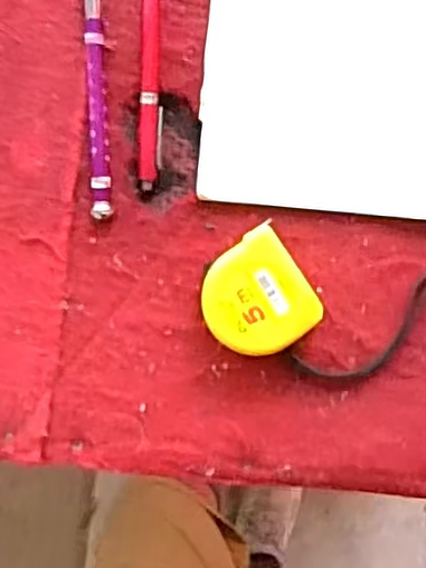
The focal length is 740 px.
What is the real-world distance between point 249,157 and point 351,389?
164 mm

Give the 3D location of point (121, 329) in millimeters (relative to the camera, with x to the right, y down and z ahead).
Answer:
(-58, 28, 481)

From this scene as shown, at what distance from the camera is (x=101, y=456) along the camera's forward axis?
489mm

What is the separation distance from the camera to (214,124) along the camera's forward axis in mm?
462

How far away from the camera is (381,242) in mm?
475

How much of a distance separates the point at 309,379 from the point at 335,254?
82 millimetres

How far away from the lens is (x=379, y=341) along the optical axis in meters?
0.48

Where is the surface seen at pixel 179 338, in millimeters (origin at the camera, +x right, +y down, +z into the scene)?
(-21, 34, 482)

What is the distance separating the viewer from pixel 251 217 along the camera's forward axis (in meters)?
0.48

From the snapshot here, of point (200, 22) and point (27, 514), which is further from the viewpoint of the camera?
point (27, 514)

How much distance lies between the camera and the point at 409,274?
47.5cm

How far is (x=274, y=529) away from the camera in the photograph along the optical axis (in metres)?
1.27

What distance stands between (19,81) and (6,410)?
0.686ft

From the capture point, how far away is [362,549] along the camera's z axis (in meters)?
1.39

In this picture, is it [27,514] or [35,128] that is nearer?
[35,128]

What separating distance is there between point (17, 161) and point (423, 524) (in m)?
1.18

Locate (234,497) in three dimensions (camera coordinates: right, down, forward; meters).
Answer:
(0.037, 0.356, 1.290)

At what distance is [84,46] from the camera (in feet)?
1.49

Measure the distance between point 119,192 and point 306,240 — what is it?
125mm

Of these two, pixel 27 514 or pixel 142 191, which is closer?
pixel 142 191

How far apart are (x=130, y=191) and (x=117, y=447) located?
16.3 cm
